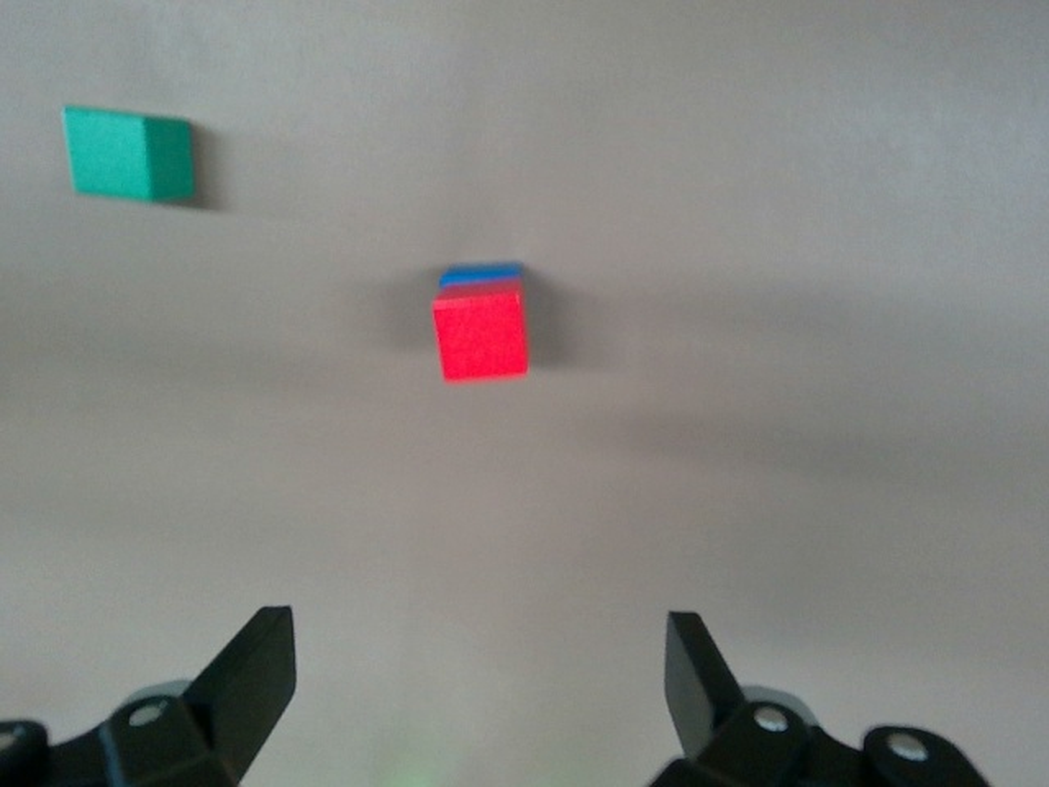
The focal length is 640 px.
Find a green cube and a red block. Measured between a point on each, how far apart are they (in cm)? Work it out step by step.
Green cube: pixel (133, 156), depth ≈ 37.4 cm
Red block: pixel (479, 318), depth ≈ 35.5 cm
Gap across the image ≈ 23.0 cm
Depth gap = 37.4 − 35.5 = 1.9 cm
Straight-line distance = √(gap across the image² + depth gap²) = √(23.0² + 1.9²) = 23.1 cm
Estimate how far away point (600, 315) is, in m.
0.450
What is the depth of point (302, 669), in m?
0.575
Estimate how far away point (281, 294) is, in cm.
45.2
